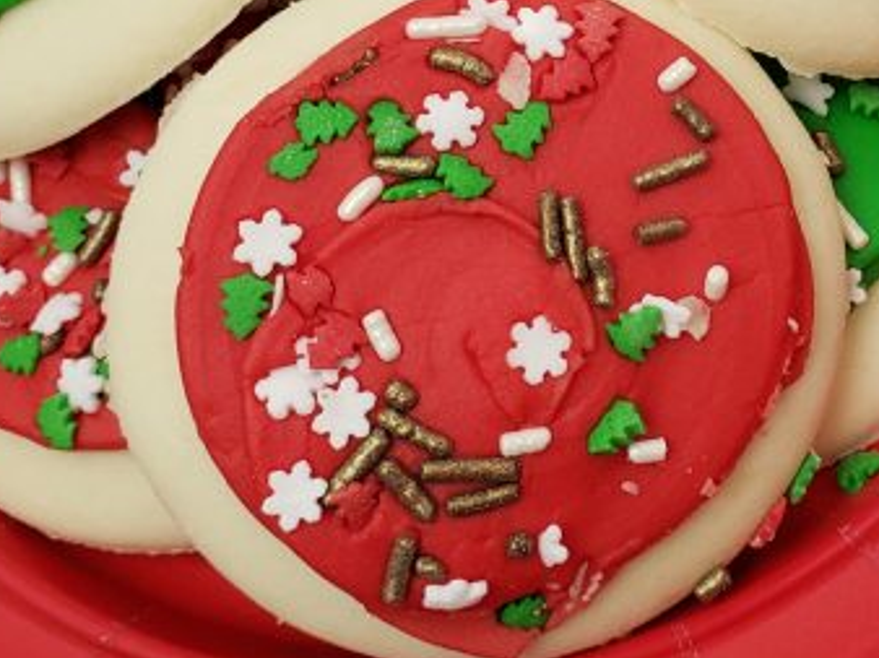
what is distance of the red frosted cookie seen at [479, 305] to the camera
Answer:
Roughly 36.1 centimeters.
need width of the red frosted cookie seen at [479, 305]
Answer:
Roughly 8.5 centimeters.
